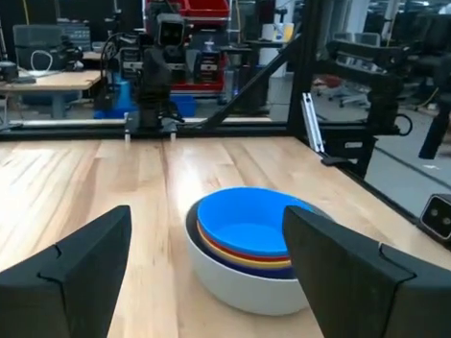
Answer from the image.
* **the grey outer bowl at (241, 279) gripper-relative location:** Right 0.04 meters, down 0.12 meters and forward 0.11 meters.
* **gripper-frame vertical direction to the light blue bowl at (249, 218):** Down.
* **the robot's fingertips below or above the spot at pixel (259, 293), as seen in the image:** Above.
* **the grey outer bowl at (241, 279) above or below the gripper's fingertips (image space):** Below.
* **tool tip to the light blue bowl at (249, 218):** 0.26 meters.
